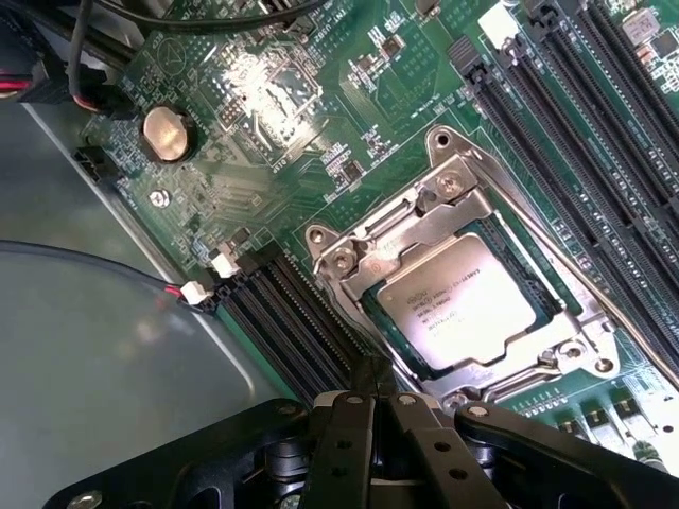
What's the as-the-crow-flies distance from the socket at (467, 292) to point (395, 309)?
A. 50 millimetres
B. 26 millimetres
B
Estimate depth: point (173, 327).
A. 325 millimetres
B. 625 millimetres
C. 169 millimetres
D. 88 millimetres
C
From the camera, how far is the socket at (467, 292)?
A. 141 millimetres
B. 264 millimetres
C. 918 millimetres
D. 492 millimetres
A
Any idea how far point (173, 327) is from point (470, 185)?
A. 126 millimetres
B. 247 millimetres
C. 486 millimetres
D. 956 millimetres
A
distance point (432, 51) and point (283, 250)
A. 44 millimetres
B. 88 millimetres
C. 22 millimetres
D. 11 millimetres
B
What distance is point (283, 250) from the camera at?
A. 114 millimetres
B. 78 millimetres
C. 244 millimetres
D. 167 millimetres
D
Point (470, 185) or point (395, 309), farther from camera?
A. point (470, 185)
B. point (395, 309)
B
